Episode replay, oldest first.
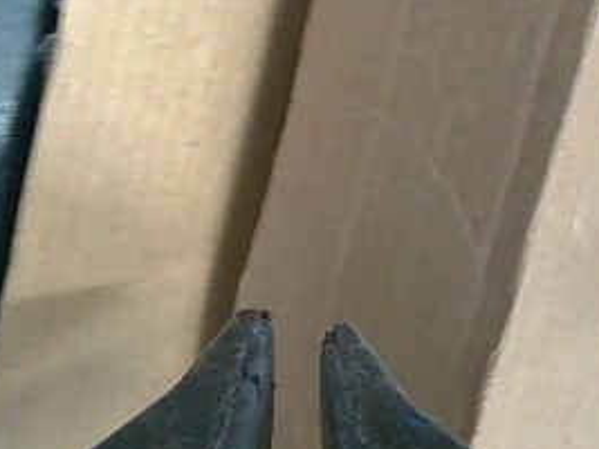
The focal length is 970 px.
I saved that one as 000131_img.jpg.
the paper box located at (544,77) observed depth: 14.0 cm
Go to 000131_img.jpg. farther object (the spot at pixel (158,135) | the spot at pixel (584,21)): The spot at pixel (158,135)
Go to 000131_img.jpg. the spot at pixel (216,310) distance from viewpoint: 18.2 cm
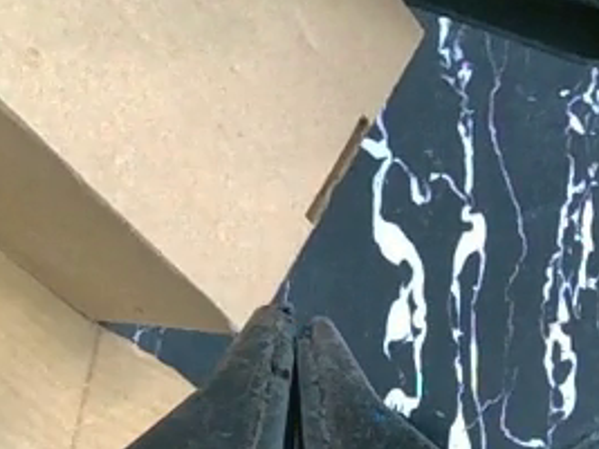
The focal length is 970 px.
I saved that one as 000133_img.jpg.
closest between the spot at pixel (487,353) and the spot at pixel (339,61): The spot at pixel (339,61)
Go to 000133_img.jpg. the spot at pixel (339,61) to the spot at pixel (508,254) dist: 17.8 cm
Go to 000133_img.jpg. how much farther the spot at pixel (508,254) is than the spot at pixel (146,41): 19.4 cm
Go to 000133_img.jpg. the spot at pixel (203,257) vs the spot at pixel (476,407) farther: The spot at pixel (476,407)
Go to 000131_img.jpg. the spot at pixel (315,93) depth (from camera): 16.4 cm
